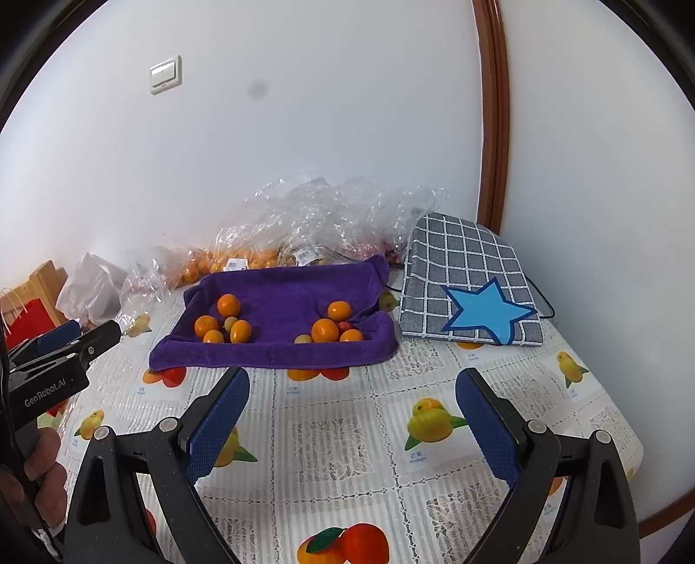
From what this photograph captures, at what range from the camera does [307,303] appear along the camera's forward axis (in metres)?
0.452

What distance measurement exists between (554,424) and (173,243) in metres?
0.874

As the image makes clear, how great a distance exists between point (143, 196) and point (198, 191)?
7.00 inches

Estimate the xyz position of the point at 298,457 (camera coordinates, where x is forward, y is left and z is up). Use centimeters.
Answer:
(24.0, 5.7, -17.1)

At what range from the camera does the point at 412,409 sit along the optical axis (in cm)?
28.7

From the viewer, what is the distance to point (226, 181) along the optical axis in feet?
1.793

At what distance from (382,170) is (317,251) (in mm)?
263

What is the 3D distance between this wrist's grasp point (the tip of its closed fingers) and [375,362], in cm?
22.3

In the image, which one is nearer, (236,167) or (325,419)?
(325,419)

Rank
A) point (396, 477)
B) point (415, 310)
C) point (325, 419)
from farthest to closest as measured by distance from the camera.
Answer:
point (415, 310) > point (325, 419) > point (396, 477)

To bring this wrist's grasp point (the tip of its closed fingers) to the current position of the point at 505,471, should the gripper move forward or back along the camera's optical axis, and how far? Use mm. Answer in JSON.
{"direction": "back", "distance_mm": 69}

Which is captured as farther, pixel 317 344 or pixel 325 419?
pixel 317 344

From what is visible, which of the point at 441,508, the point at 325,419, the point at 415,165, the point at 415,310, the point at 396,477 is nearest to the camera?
the point at 441,508

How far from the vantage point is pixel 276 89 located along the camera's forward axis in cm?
45.0

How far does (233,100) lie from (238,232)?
32.2 cm

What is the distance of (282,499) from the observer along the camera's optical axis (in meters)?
0.199

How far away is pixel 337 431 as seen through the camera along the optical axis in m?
0.269

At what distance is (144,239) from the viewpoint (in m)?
0.572

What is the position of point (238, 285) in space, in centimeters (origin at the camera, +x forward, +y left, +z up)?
(49.6, 22.6, 2.0)

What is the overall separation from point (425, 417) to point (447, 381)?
6.2 cm

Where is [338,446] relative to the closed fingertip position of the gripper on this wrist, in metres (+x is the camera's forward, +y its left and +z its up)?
(0.123, 0.016, -0.124)

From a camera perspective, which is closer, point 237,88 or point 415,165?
point 237,88

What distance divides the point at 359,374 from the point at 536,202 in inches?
21.36

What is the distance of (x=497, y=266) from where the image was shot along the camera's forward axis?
1.529 ft

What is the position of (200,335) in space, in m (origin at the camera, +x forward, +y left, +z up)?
(0.372, 0.241, -0.063)

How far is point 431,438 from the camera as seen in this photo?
25.1cm

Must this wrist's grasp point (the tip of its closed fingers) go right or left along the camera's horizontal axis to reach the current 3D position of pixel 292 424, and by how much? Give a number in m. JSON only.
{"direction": "left", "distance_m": 0.069}
